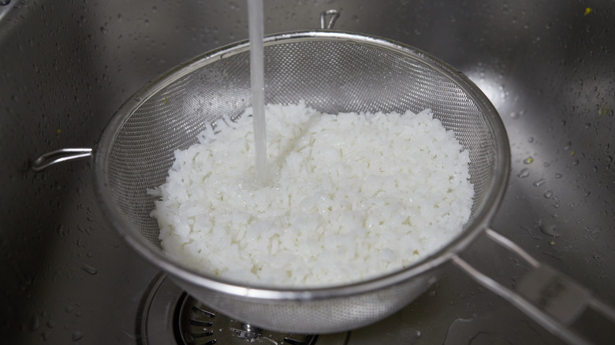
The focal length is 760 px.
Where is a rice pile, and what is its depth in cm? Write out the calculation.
Position in the image: (314, 198)
Edge pixels: (154, 214), (468, 181)
Apparent size = sqrt((468 - 154)^2 + (214 - 181)^2) = 316 px
Physical size: about 15.8 cm
Depth = focal length * physical size / apparent size = 760 * 15.8 / 316 = 38.0 cm
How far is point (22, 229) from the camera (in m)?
0.368
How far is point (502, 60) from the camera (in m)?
0.472
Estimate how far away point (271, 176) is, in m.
0.393
